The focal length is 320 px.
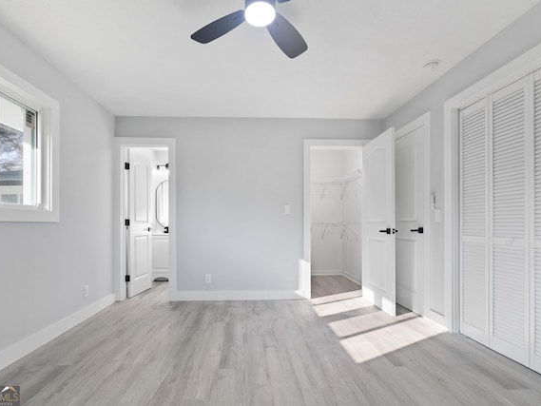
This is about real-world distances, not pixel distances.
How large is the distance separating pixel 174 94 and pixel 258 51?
1.25 meters

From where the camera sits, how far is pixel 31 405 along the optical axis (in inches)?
67.9

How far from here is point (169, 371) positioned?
2.16 meters

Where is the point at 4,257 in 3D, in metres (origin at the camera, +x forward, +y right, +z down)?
(2.18, -1.82, 0.37)

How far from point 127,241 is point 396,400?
3.53 m

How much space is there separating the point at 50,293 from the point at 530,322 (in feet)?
11.8

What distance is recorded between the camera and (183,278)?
409 centimetres

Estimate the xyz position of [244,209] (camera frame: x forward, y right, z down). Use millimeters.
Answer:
(4185, -335, 86)

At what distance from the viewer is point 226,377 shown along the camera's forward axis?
209 centimetres

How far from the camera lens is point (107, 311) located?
3581 mm

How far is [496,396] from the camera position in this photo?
188 cm

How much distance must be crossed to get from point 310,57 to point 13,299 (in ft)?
9.50

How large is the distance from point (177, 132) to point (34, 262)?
7.39 feet

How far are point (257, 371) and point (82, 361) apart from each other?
4.15 feet

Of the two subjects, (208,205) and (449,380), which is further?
(208,205)

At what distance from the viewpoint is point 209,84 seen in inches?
124

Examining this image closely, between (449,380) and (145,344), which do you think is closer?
(449,380)

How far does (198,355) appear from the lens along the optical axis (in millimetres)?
2430

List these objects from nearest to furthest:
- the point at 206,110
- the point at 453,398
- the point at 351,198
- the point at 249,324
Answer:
1. the point at 453,398
2. the point at 249,324
3. the point at 206,110
4. the point at 351,198

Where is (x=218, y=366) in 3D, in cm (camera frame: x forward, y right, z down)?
(224, -36, 113)

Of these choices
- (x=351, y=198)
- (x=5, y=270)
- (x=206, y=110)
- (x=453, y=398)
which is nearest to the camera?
(x=453, y=398)

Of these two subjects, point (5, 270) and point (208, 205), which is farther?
point (208, 205)

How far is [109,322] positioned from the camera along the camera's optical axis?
3.17 meters
